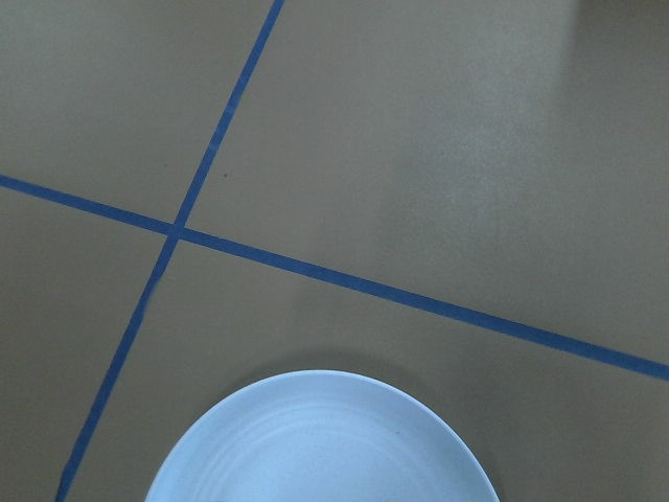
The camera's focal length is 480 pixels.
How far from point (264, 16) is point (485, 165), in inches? 9.5 inches
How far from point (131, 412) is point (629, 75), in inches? 17.9 inches
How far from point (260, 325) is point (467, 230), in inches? 6.6 inches
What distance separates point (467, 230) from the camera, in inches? 14.0 inches
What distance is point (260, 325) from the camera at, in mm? 354 millimeters
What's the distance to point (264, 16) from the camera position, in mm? 436 millimeters
